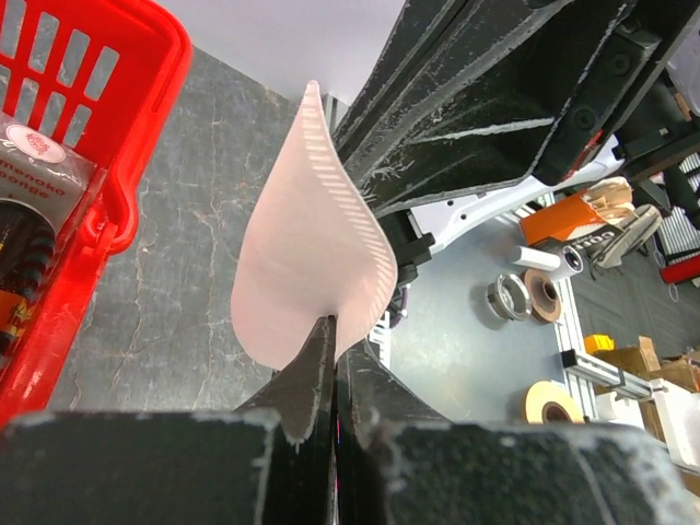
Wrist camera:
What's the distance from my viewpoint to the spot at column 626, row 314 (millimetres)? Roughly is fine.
around 2939 mm
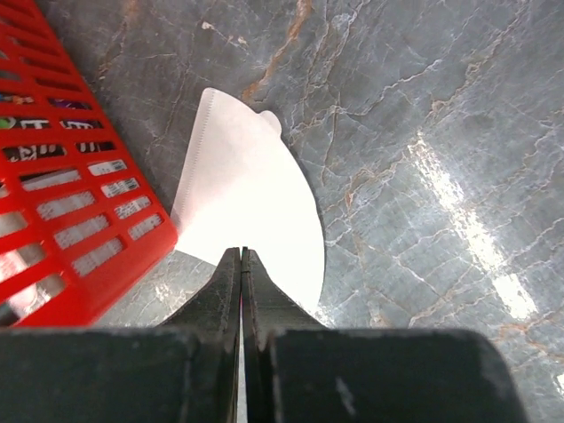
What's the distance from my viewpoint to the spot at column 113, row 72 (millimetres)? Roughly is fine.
around 253 mm
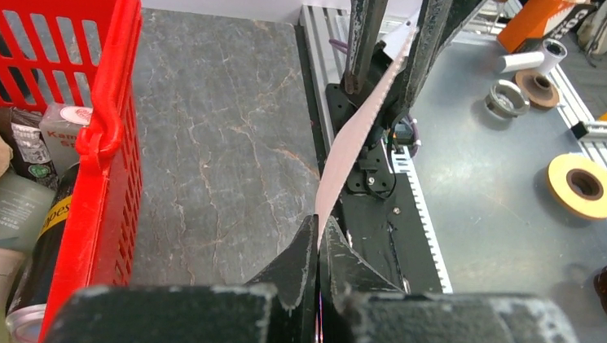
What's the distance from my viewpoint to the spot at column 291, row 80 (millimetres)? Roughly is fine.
around 574 mm
